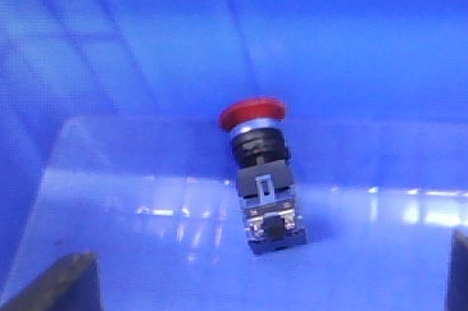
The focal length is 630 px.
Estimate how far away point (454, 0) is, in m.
0.278
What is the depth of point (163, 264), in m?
0.343
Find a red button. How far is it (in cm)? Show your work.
Position in the image: (248, 109)
Opposite edges: (219, 119), (284, 104)
Apparent span = sqrt((284 - 219)^2 + (119 - 104)^2) = 67 px
Actual span ≈ 3.7 cm
Distance = focal length * actual span / apparent span = 630 * 3.7 / 67 = 34.8 cm
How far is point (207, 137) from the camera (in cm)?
38.0
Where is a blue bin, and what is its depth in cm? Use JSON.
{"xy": [459, 31], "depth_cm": 29.4}
